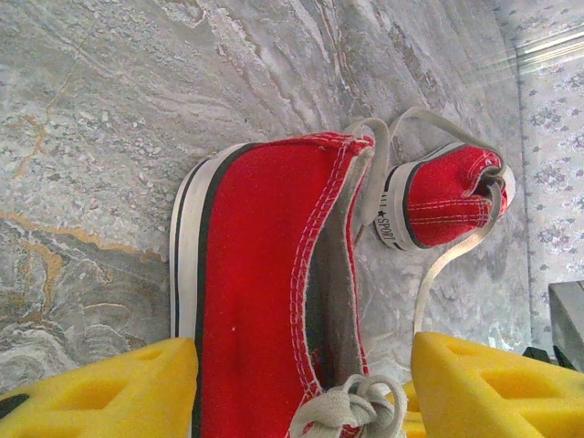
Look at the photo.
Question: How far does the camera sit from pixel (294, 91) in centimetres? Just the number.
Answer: 20.9

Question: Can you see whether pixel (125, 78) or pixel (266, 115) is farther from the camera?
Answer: pixel (266, 115)

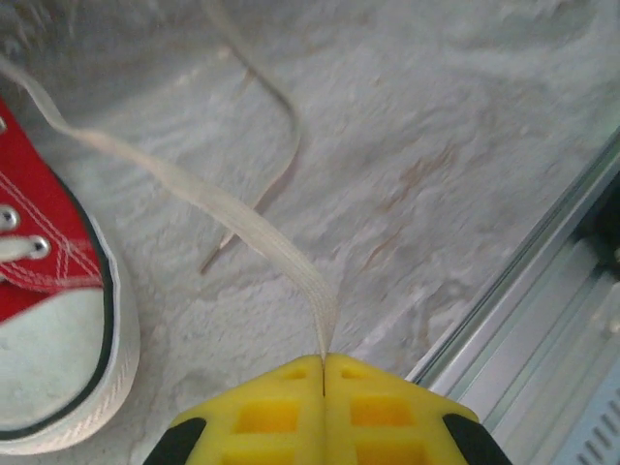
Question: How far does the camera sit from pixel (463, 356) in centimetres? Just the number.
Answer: 23.0

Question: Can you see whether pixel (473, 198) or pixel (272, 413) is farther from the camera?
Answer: pixel (473, 198)

